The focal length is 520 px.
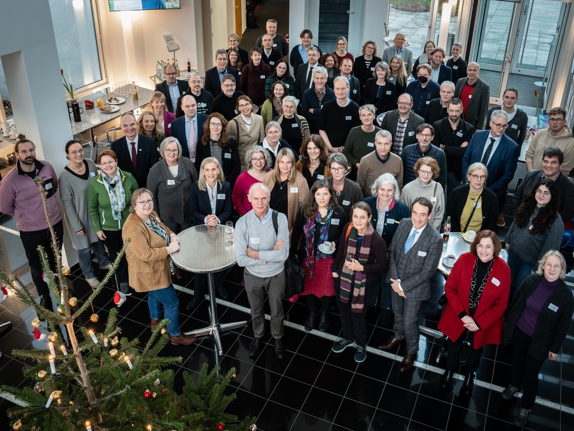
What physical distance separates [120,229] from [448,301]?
3.35m

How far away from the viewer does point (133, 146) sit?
5879mm

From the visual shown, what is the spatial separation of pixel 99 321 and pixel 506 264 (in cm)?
394

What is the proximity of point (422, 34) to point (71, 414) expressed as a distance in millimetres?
11564

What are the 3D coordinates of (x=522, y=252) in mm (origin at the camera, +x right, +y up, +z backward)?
(2179, -343, -4801)

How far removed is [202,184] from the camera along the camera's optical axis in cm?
511

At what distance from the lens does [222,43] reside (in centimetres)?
1248

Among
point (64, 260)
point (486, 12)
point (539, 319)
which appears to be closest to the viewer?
point (539, 319)

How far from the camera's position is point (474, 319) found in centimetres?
418

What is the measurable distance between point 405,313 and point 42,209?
3.54 m

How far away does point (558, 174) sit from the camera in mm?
5230

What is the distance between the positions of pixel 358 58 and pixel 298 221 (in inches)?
181

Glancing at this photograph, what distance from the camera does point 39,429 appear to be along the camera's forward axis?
2.51 metres

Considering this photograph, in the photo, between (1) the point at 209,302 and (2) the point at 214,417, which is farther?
(1) the point at 209,302

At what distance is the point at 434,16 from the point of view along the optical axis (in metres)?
11.6

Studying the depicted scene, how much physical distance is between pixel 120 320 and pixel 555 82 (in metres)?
9.31

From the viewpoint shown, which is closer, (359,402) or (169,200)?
(359,402)

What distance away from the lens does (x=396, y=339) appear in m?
4.93

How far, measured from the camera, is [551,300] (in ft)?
12.6

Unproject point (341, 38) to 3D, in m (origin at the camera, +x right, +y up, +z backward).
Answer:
(0.88, 2.86, -8.39)

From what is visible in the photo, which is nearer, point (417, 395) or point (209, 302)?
point (417, 395)

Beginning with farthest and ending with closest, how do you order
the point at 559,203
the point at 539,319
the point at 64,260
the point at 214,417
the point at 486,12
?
the point at 486,12 → the point at 64,260 → the point at 559,203 → the point at 539,319 → the point at 214,417

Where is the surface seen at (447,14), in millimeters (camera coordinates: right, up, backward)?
(3539, 4435, -11445)
